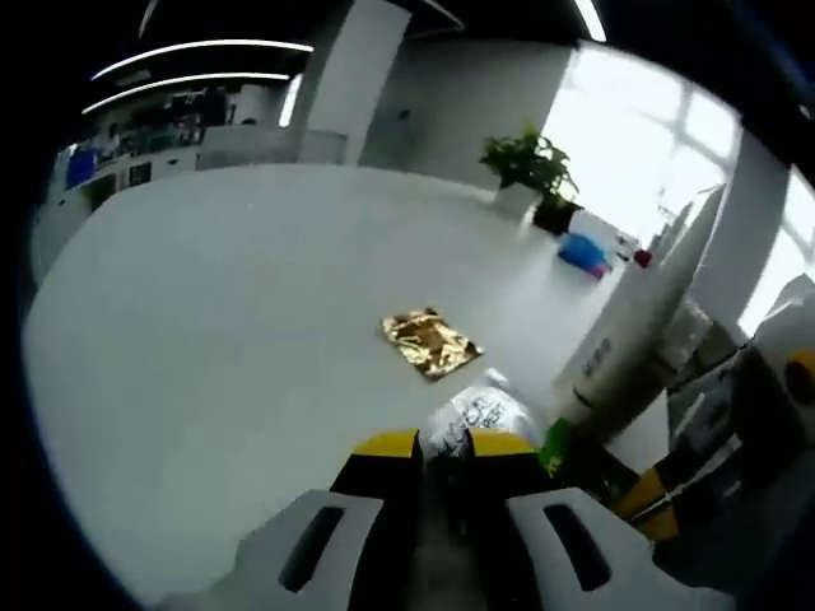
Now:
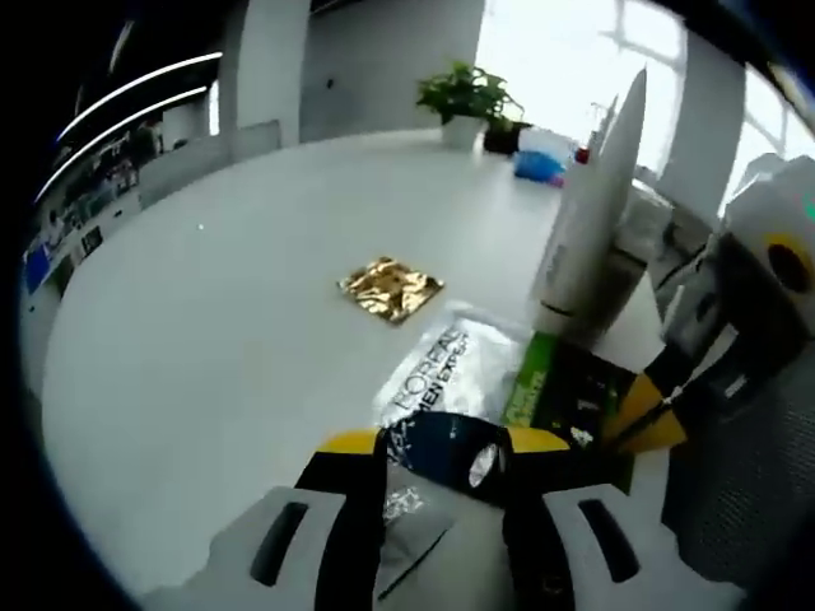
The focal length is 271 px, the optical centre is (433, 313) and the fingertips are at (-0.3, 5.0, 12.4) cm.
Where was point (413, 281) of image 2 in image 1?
[453, 341]
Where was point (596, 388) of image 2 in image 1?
[602, 485]
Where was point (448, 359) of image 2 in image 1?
[482, 423]
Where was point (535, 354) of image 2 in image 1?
[555, 439]
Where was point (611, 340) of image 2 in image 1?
[624, 440]
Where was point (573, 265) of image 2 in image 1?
[614, 361]
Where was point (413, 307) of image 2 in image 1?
[450, 367]
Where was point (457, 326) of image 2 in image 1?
[491, 395]
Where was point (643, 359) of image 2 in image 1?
[649, 461]
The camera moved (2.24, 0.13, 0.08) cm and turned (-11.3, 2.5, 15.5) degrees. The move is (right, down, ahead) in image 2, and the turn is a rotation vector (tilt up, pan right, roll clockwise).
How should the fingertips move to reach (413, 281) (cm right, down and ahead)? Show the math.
Match in image 1: (453, 341)
Lens distortion: small
With the camera's turn undone = (453, 341) rotated by (11.3, -2.5, -15.5) degrees = (441, 283)
Shift in x = 441 - 413 = 28 px
Pixels from centre = 441 - 433 = 8 px
Depth = (focal length · move right - pixels from centre · move ahead) / shift = (271 · 2.24 - 8 · 0.08) / 28 = (607.04 - 0.64) / 28 = 606.4 / 28 = 21.7 cm
Right of the camera = (x - centre x) · depth / focal length = (413 - 433) · 21.7 / 271 = -1.6 cm
Down from the camera = (y - centre y) · depth / focal length = (281 - 313) · 21.7 / 271 = -2.6 cm
Offset = (right, down, depth) - fingertips = (-1.6, -2.6, 21.7) - (-0.3, 5.0, 12.4) = (-1.3, -7.6, 9.3) cm
Between the fingers? no
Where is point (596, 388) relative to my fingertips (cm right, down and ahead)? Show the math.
Match in image 1: (602, 485)
Lens distortion: too large to triangulate
Depth ≈ 14.8 cm
Right of the camera ≈ 10.6 cm
Down from the camera ≈ 4.9 cm
Offset = (right, down, depth) - fingertips = (10.6, 4.9, 14.8) - (-0.3, 5.0, 12.4) = (10.9, -0.1, 2.4) cm
Between the fingers? no
